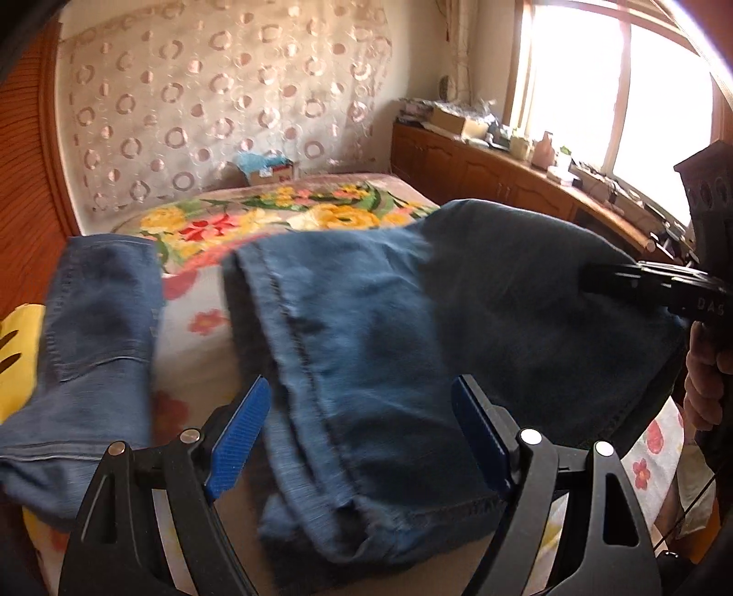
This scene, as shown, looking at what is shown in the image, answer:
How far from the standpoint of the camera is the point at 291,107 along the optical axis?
145.0 cm

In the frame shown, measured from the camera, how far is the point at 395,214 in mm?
1047

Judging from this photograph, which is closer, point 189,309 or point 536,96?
point 189,309

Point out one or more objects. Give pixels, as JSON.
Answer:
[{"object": "pants", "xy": [367, 349]}]

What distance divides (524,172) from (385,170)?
1.157m

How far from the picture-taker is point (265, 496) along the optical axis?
0.127 metres

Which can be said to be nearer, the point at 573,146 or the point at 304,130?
the point at 573,146

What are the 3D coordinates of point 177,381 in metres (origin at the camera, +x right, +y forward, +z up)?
(-0.136, 0.177, -0.053)

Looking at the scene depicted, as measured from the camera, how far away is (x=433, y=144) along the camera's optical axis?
1583 mm

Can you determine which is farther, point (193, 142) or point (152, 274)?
point (193, 142)

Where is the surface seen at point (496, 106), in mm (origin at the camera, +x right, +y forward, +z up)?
(907, 1362, 1356)

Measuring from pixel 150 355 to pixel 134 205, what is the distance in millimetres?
1909

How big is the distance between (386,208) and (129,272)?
1.022 meters

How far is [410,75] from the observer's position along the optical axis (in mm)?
1552

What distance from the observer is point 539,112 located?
1219mm

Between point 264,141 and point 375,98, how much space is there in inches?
32.90

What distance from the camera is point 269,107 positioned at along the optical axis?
4.578 feet

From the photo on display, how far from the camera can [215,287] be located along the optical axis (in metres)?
0.254
